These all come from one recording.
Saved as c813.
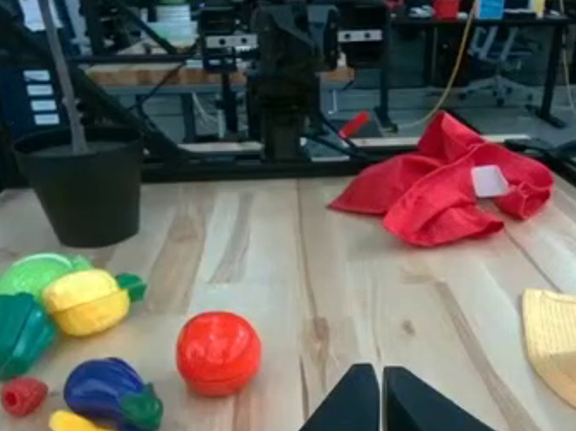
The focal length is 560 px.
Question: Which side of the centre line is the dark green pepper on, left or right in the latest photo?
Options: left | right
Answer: left

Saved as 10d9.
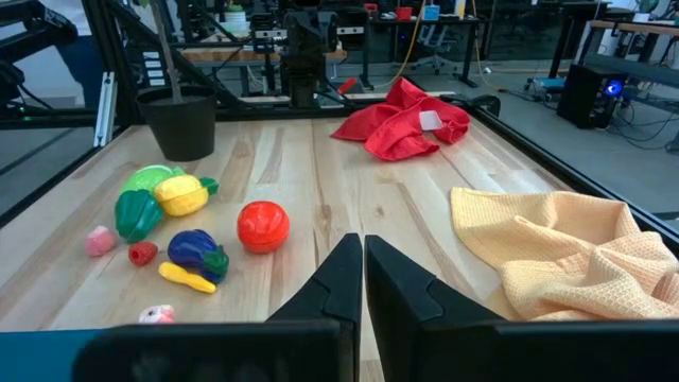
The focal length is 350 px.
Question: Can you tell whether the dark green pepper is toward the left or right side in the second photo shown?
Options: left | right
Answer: left

